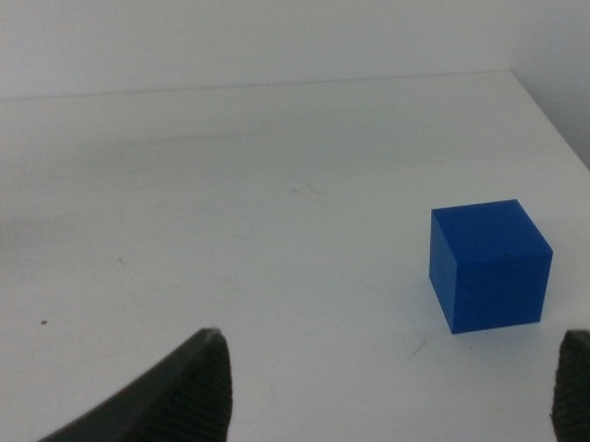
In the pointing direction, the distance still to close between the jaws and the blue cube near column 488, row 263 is 16.0 cm.
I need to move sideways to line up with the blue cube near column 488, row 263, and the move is 5.5 cm to the right.
